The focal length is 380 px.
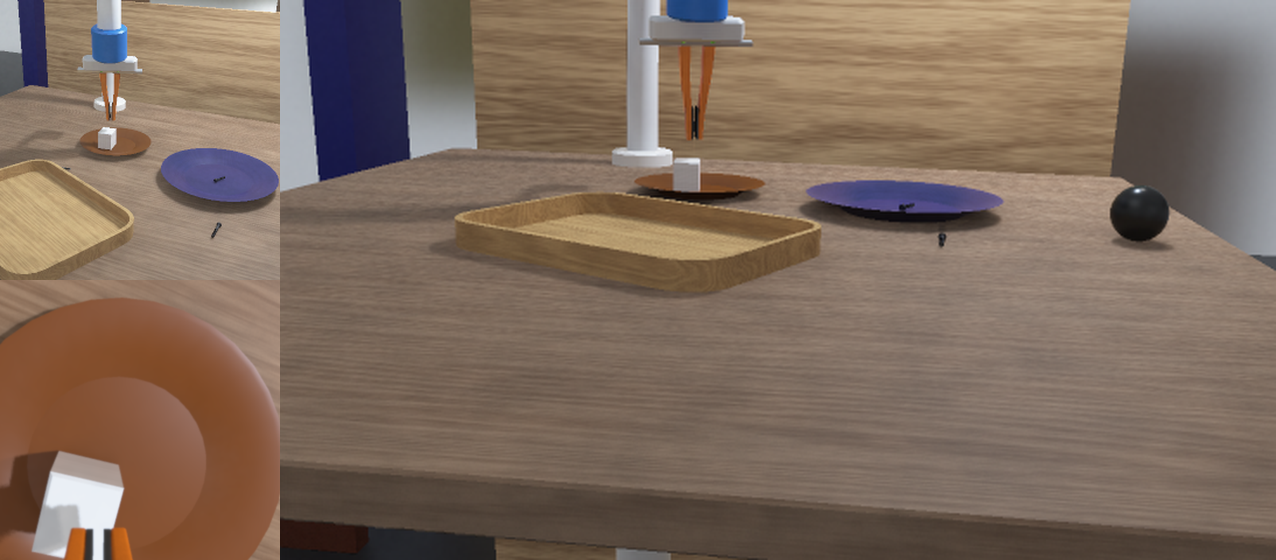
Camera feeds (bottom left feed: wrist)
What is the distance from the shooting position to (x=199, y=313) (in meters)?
0.188

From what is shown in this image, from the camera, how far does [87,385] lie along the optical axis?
0.599 ft

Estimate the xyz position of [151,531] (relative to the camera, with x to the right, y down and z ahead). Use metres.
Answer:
(0.006, 0.058, 0.198)

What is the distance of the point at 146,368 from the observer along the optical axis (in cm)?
18.2

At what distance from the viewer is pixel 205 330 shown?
175 mm

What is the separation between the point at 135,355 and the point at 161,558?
0.104m

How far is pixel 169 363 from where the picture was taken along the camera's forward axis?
0.590 feet

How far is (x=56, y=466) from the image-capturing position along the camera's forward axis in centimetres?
15.8

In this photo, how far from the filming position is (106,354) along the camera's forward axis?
0.176 m

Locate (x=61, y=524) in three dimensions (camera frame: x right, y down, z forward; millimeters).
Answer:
(-32, 43, 152)

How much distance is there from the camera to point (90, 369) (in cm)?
17.9

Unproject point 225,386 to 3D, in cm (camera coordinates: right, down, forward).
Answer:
(4.0, -1.6, 18.3)

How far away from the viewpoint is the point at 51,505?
150mm
